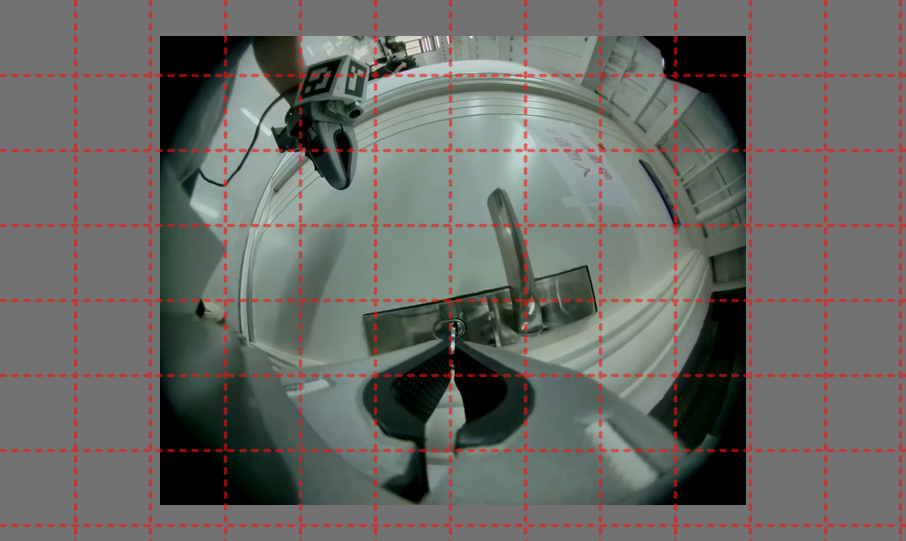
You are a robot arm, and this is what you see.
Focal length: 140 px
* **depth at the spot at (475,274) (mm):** 174
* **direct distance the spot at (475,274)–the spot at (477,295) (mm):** 27
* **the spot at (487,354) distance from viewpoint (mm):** 82
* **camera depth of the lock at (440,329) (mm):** 158
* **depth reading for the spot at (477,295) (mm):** 164
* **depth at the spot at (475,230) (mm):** 186
